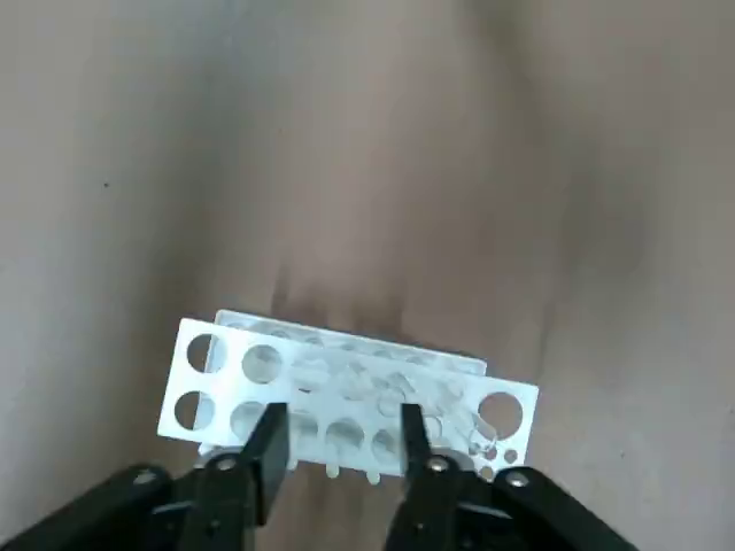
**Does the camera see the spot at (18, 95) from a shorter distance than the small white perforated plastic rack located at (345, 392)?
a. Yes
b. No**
b. No

